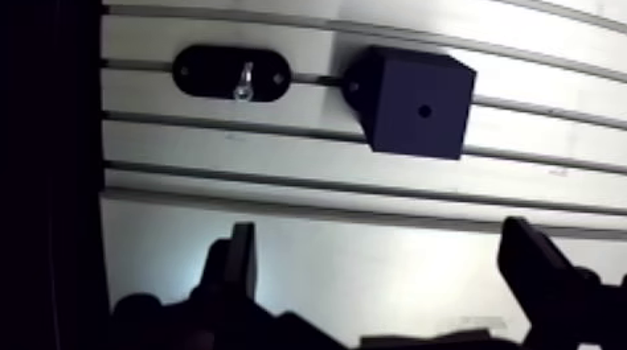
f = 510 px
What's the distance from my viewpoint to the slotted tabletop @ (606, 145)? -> 47.7 centimeters
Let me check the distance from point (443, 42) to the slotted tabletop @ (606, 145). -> 21.8 centimeters
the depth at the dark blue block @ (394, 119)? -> 38.7 centimeters
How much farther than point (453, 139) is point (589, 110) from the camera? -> 6.6 centimeters
